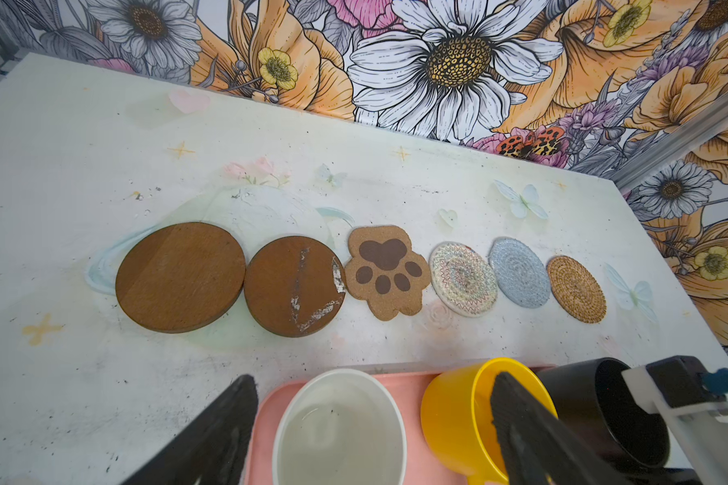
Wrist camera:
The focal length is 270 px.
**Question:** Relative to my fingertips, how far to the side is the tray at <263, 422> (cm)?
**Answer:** left: 9.6 centimetres

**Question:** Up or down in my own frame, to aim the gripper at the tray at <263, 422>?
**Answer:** down

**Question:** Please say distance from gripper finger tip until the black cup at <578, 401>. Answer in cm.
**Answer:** 26.2 centimetres

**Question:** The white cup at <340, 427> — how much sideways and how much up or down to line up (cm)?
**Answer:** left: 3.1 centimetres; down: 17.4 centimetres

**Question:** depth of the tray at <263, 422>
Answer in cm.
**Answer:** 23.9 centimetres

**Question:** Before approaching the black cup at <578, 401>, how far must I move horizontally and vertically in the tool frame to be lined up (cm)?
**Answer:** right: 18.8 centimetres; down: 15.3 centimetres

